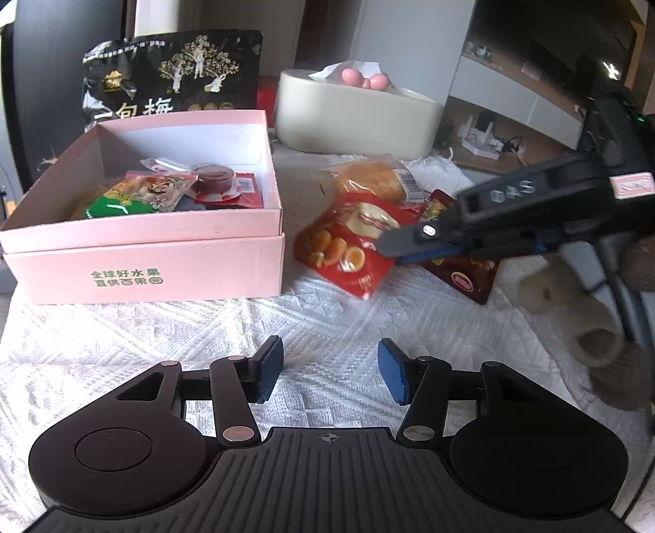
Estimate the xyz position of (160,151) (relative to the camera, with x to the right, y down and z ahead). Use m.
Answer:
(-0.183, -0.131, 0.282)

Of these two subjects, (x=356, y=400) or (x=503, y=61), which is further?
(x=503, y=61)

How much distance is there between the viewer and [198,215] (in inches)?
5.72

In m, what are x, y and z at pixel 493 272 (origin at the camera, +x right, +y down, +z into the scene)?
(0.154, 0.001, 0.255)

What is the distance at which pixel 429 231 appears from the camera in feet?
0.490

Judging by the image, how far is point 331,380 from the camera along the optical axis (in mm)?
158

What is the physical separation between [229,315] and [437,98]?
123.8 centimetres

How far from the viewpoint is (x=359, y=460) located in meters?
0.052

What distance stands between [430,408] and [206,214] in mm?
133

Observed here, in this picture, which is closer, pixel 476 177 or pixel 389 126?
pixel 389 126

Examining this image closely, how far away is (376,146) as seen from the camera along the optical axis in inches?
15.50

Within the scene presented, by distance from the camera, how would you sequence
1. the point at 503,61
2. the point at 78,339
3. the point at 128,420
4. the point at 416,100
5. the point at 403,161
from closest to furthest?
the point at 128,420
the point at 78,339
the point at 416,100
the point at 403,161
the point at 503,61

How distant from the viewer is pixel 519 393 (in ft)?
0.236

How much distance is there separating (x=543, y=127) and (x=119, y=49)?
1843 mm

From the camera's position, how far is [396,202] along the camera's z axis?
27.5cm

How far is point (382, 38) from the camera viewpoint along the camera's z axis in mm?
845

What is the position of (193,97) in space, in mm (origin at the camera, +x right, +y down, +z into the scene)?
(-165, -211, 305)

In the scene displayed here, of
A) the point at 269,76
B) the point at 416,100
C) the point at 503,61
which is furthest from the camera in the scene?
the point at 503,61

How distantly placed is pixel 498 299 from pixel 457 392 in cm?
18.5

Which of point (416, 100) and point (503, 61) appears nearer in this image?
point (416, 100)

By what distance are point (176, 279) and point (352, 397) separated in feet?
0.399

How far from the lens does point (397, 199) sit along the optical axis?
274 millimetres

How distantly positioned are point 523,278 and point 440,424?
27.4cm
